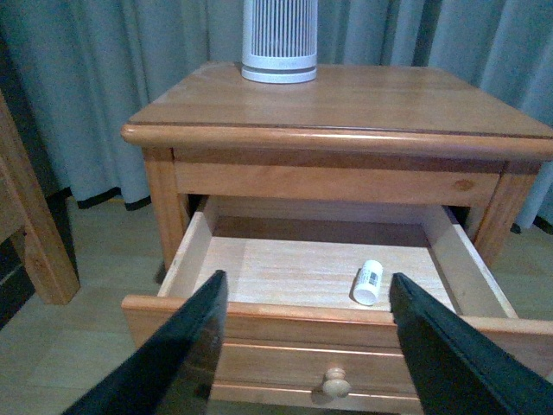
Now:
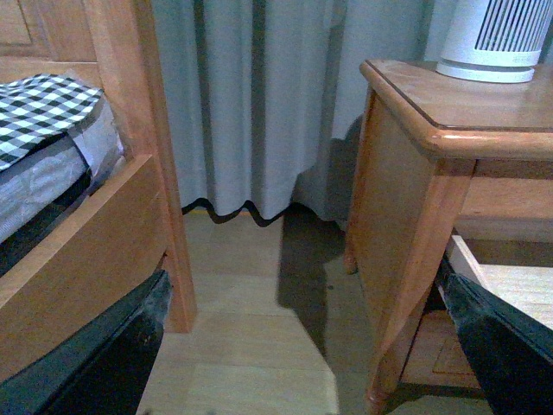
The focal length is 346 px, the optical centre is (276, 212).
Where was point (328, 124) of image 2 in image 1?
hidden
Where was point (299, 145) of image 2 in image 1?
hidden
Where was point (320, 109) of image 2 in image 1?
hidden
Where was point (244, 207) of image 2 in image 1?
hidden
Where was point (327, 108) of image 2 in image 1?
hidden
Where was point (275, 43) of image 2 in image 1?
hidden
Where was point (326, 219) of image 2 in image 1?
hidden
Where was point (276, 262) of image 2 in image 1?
hidden
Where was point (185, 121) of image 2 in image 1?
hidden
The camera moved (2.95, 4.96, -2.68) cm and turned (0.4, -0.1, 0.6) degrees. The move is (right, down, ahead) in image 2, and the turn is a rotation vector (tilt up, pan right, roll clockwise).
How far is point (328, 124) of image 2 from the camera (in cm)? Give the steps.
In image 1: hidden, so can't triangulate
Depth by eye ≈ 85.8 cm
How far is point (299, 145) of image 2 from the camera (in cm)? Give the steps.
In image 1: hidden, so can't triangulate
Depth by eye ≈ 92.7 cm
